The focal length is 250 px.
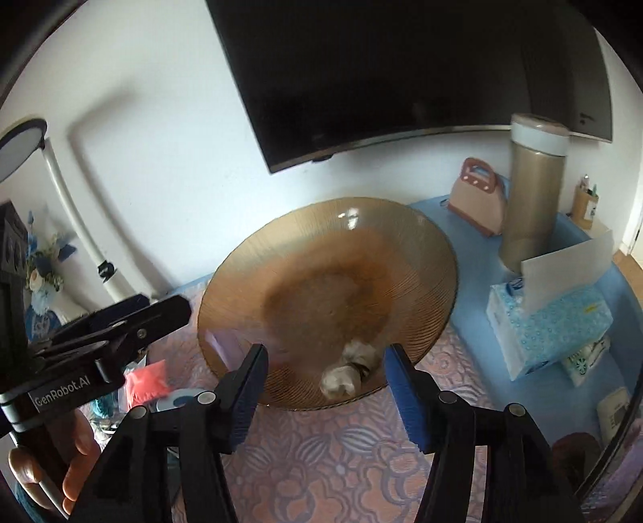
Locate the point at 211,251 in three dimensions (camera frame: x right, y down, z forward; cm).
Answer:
(-20.5, -6.2, 41.9)

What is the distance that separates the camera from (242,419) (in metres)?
0.071

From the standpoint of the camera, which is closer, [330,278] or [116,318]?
[116,318]

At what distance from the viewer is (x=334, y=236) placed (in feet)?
1.091

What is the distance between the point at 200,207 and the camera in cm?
36.0

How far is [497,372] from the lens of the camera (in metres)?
0.187

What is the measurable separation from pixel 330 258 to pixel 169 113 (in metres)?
0.332

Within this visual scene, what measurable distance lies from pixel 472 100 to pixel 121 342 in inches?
16.30

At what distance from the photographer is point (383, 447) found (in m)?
0.170

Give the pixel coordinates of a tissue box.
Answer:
[550, 322]

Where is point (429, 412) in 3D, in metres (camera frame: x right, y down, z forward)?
(0.033, 0.040, 0.065)

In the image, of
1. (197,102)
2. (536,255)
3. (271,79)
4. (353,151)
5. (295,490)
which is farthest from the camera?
(353,151)

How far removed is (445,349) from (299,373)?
0.142 m

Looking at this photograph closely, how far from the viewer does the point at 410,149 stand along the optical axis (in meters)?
0.354

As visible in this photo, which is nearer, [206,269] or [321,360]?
[321,360]

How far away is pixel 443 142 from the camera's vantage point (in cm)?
34.9

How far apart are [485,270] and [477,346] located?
0.116 meters

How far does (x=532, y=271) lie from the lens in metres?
0.134
